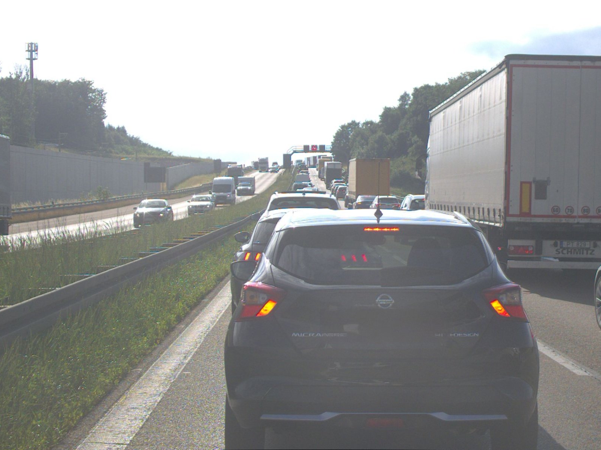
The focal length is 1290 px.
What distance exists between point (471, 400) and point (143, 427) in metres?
2.87

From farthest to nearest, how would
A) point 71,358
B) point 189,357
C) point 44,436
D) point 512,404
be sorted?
point 189,357 → point 71,358 → point 44,436 → point 512,404

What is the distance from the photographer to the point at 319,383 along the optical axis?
263 inches

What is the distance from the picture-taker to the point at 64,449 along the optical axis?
793cm

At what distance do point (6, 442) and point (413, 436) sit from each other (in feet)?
7.60

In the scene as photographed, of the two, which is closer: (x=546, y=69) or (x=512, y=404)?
(x=512, y=404)

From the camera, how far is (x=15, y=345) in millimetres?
8669

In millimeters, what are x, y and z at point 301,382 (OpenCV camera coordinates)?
(4, 818, 6712)

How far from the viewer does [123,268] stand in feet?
49.9

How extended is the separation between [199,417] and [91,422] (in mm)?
742

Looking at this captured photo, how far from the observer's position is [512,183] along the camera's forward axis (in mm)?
22270

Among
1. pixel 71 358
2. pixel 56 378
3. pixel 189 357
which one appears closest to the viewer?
pixel 56 378

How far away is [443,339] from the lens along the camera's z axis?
6733 mm

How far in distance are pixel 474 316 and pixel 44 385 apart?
11.4ft

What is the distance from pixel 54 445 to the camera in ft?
25.9

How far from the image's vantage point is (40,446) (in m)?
7.72

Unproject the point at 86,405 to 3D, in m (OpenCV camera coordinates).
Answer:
(-1.54, 1.29, 9.33)

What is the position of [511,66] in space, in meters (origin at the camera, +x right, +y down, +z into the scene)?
(3.70, -2.77, 22.52)

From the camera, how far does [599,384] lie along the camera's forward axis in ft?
35.5

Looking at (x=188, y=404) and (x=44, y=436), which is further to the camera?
(x=188, y=404)

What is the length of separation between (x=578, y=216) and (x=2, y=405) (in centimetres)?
1577

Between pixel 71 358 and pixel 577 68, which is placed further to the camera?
pixel 577 68

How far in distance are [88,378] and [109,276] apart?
460 cm
